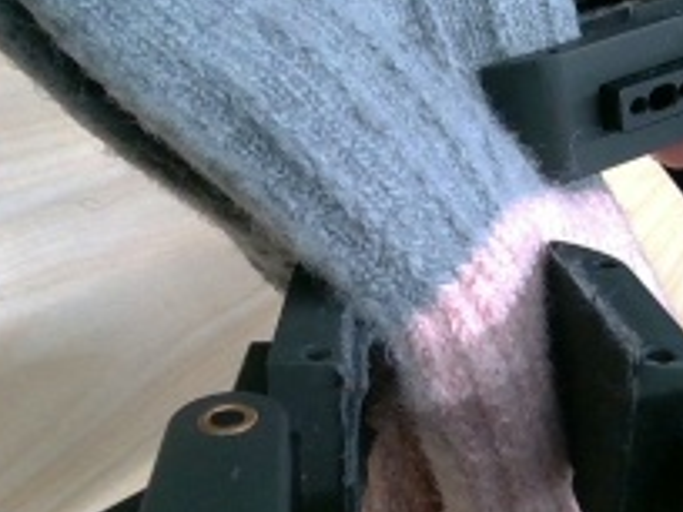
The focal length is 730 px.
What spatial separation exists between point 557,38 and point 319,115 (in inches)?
2.18

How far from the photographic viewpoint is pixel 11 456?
0.656ft

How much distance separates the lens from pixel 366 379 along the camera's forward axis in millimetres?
86

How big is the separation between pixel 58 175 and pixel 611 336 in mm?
213

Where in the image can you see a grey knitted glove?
(353, 128)

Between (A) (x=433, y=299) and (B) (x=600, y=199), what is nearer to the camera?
(A) (x=433, y=299)

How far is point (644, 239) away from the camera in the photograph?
0.436m

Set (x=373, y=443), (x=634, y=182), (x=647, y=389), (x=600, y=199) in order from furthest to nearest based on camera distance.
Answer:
(x=634, y=182)
(x=600, y=199)
(x=373, y=443)
(x=647, y=389)

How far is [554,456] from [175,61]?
74 millimetres

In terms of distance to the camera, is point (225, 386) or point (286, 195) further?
point (225, 386)

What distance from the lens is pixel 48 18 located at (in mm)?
100

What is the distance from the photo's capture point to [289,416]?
2.77 inches

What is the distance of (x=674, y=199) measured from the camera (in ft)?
1.593

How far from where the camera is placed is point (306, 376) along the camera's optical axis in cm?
7.4

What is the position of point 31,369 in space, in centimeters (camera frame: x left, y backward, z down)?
(8.8, -21.3, 3.3)

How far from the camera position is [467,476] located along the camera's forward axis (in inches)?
3.38

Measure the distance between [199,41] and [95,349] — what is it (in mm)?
145

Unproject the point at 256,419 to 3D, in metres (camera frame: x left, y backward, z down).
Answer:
(0.008, -0.069, 0.015)
